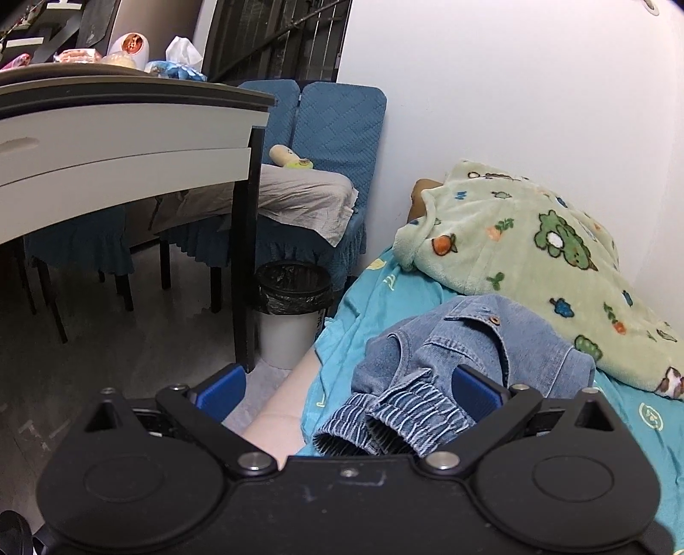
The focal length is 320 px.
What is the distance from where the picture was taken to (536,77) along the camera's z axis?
0.815 meters

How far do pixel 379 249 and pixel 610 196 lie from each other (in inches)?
39.34

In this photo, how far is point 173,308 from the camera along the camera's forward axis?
3.463ft

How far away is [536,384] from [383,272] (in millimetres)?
441

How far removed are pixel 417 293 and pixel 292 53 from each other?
1.313 metres

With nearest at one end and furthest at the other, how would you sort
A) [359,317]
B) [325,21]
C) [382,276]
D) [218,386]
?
[218,386] < [359,317] < [382,276] < [325,21]

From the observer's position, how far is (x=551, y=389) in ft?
0.765

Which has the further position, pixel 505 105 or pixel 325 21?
pixel 325 21

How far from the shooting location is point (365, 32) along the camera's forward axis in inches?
37.24

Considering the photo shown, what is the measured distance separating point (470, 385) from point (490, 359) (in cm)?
14.7

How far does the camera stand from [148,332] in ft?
2.982

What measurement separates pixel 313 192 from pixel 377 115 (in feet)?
1.579

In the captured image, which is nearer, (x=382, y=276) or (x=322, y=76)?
(x=382, y=276)

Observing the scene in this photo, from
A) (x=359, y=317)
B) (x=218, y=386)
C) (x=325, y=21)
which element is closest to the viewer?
(x=218, y=386)

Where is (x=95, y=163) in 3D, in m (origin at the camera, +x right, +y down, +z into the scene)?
(-0.327, -0.165, 0.284)

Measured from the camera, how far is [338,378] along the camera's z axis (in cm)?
35.0

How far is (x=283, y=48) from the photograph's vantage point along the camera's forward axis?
1.157m

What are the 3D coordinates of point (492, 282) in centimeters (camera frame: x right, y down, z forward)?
(28.0, -1.7, 57.8)

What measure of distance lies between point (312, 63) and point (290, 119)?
386 millimetres

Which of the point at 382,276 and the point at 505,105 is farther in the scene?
the point at 505,105

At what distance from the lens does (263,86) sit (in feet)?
3.501

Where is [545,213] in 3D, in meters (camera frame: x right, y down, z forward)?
(0.479, -0.190, 0.652)

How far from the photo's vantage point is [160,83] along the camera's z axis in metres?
0.304
